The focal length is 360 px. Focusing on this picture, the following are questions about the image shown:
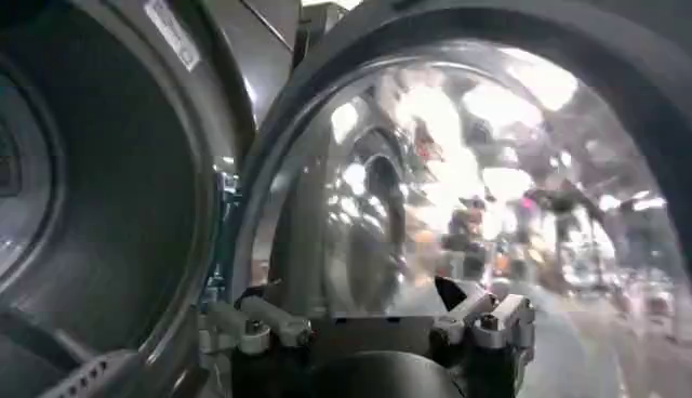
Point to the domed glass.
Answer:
(454,184)

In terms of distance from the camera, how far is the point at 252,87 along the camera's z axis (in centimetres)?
50.6
